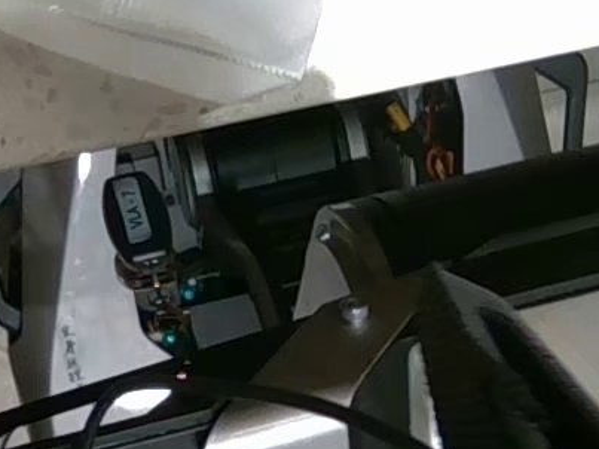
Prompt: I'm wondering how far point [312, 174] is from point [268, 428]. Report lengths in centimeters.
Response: Roughly 67.5 cm.

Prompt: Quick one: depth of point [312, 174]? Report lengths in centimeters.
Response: Roughly 98.9 cm.

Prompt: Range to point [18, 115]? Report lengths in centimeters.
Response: Roughly 18.6 cm.

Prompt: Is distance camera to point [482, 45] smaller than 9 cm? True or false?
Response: False.

